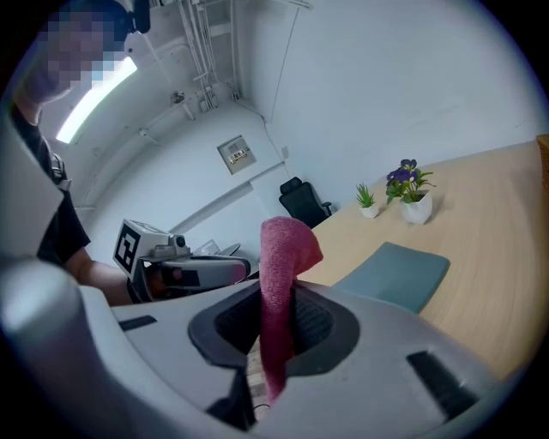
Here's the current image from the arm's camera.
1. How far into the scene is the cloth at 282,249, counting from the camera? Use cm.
The camera is 9.5 cm from the cloth at 282,249.
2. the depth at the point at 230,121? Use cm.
The camera is 202.3 cm from the point at 230,121.
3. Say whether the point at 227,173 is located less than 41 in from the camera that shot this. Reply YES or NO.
NO
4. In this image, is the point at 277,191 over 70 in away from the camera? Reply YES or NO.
YES
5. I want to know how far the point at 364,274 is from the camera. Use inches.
Roughly 8.4 in from the viewpoint.
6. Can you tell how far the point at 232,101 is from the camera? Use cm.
It's 201.7 cm away.
